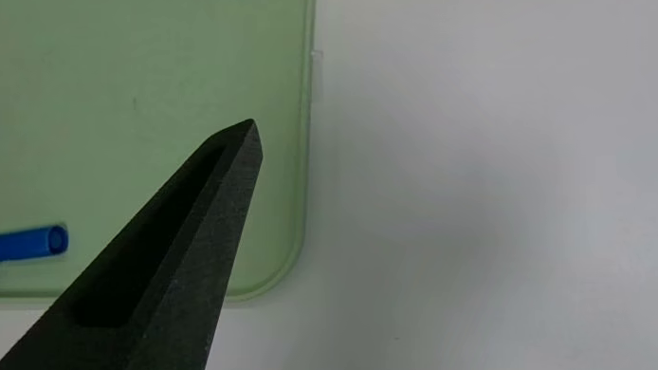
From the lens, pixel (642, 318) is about 28 cm away.
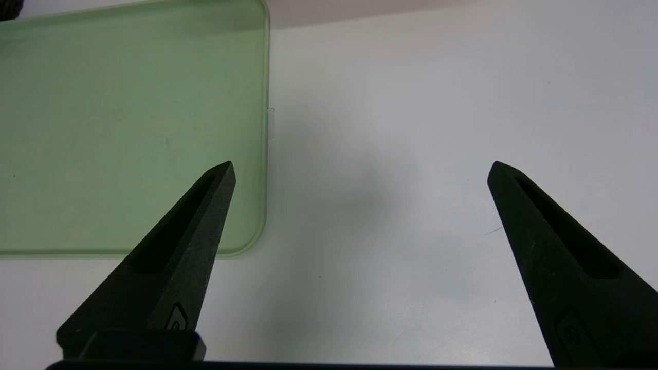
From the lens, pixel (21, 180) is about 36 cm away.
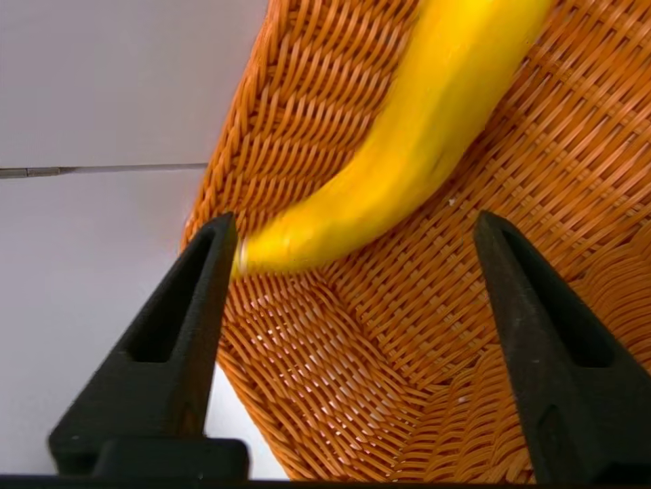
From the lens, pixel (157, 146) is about 22 cm away.
